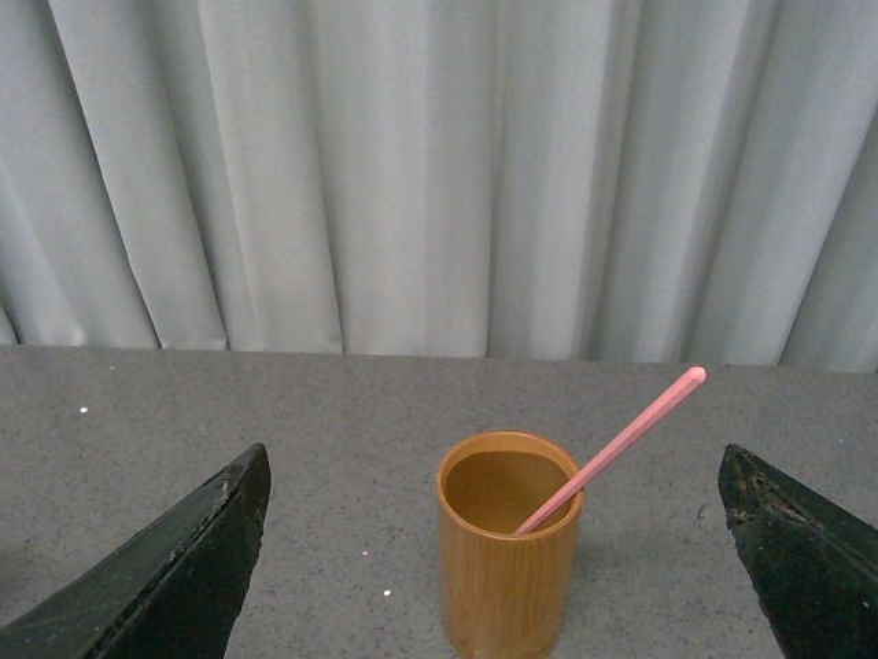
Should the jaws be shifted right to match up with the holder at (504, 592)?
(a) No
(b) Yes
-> (b) Yes
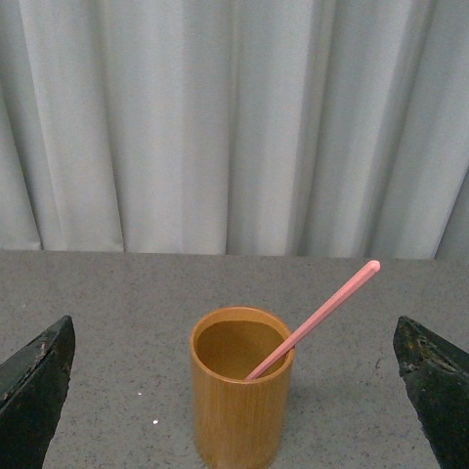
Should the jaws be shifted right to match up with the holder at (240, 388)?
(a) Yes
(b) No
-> (a) Yes
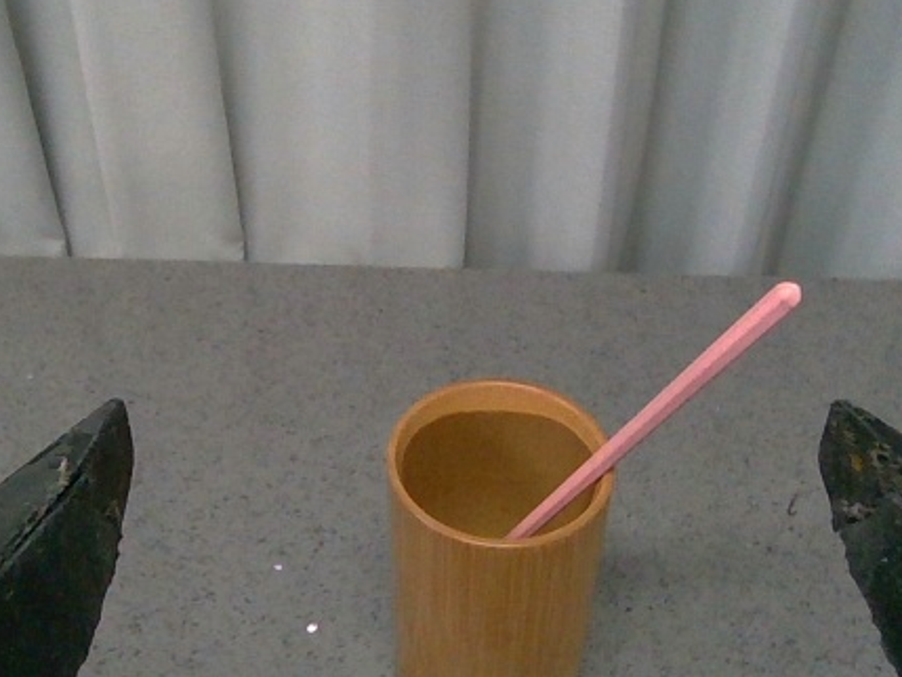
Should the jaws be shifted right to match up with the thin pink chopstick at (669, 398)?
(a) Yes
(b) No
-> (a) Yes
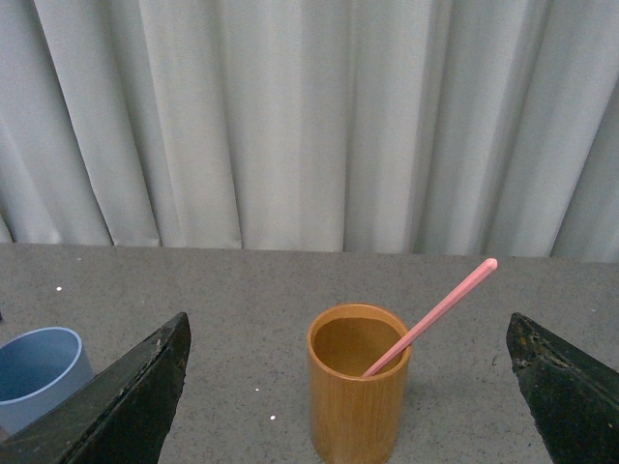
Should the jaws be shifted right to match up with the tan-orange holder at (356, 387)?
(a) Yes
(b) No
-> (a) Yes
